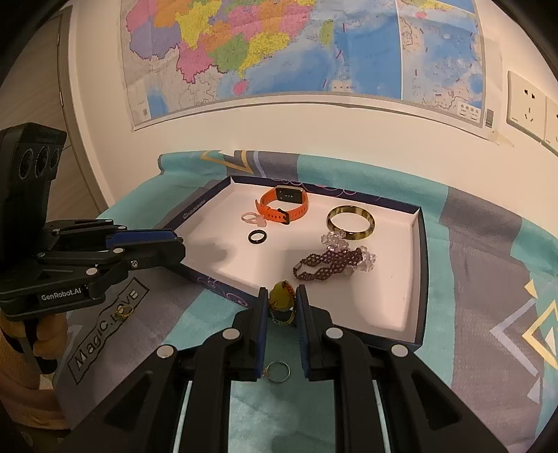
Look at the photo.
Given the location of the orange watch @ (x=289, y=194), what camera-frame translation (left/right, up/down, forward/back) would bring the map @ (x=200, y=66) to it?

Right 0.179 m / down 0.297 m / back 0.012 m.

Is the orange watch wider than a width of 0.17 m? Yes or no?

No.

